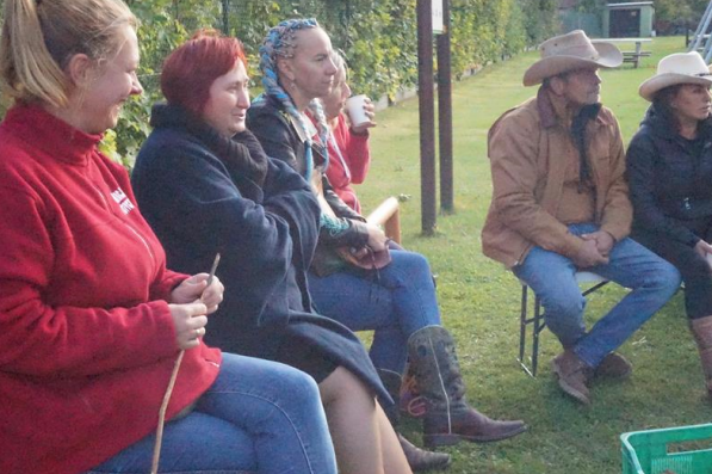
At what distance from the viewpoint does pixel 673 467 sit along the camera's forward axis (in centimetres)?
310

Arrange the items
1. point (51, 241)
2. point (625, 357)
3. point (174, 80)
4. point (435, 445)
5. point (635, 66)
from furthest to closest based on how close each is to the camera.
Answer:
point (635, 66) → point (625, 357) → point (435, 445) → point (174, 80) → point (51, 241)

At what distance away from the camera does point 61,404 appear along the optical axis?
1.96 meters

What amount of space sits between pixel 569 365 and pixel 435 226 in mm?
3306

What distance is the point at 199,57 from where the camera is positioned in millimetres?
2695

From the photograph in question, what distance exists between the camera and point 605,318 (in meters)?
4.13

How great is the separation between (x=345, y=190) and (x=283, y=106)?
77 centimetres

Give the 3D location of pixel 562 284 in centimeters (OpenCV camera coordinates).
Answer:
(83, 19, 398)

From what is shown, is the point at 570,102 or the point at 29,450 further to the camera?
the point at 570,102

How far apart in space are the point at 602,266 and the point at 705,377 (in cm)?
64

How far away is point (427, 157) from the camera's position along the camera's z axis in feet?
23.6

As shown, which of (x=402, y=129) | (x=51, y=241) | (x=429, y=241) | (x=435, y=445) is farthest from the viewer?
(x=402, y=129)

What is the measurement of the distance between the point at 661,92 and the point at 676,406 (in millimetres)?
1366

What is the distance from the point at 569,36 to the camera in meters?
4.26

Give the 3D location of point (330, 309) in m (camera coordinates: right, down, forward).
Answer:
(-0.09, 0.26, 3.53)

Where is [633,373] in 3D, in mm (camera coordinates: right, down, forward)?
(1245, 609, 4401)

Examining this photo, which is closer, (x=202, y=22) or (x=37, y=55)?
(x=37, y=55)

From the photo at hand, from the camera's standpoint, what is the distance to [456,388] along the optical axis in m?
3.62

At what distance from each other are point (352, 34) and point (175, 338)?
11.3 meters

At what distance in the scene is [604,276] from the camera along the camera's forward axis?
13.8 feet

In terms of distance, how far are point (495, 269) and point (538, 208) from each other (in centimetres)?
210

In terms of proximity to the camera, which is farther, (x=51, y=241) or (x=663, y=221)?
(x=663, y=221)

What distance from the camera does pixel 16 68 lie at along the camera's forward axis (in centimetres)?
201
